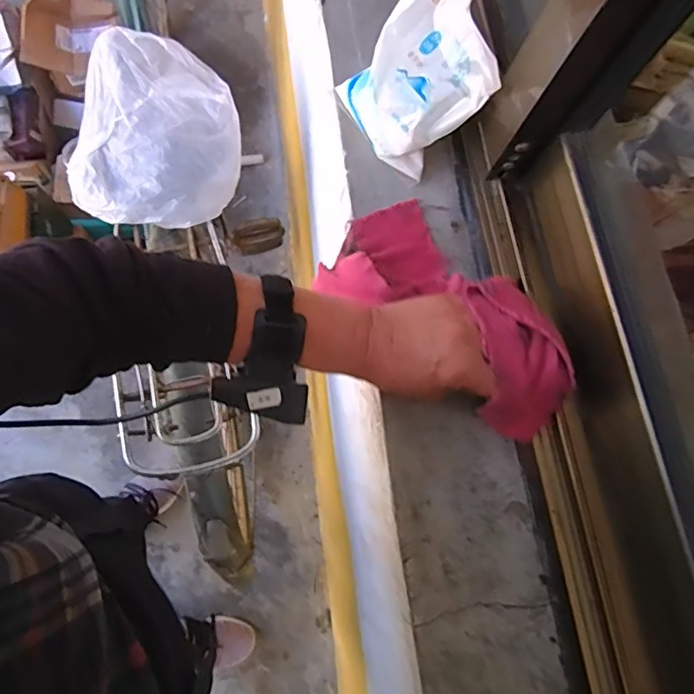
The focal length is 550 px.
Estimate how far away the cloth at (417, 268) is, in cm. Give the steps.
Opposite edges: (347, 232), (564, 401)
Physical size ≈ 21.7 cm
Size in the image = sqrt((564 - 347)^2 + (401 - 232)^2) = 275 px
Depth = focal length * physical size / size in the image = 550 * 21.7 / 275 = 43.4 cm
